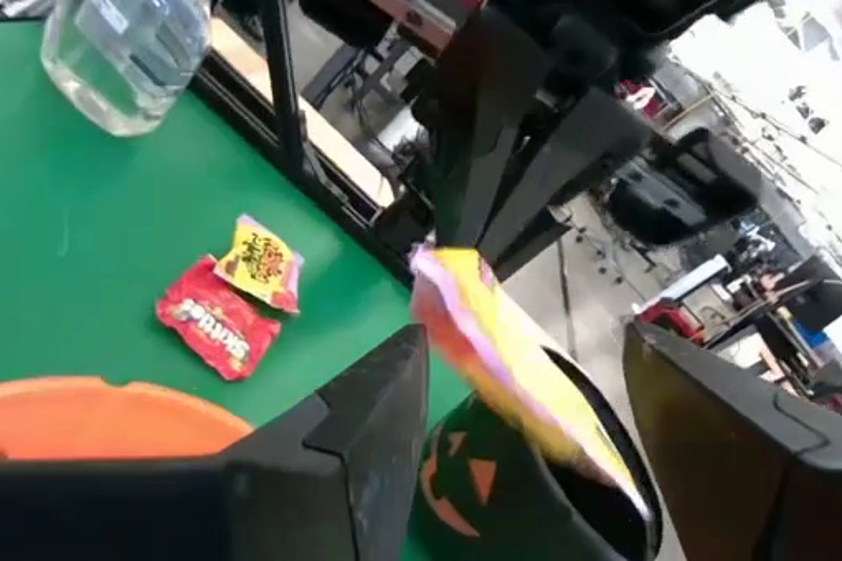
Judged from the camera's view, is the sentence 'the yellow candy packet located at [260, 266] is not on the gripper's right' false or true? True.
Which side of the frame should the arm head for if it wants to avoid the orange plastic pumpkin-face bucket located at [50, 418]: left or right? Right.
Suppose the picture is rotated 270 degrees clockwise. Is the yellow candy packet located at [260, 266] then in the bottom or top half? Bottom.
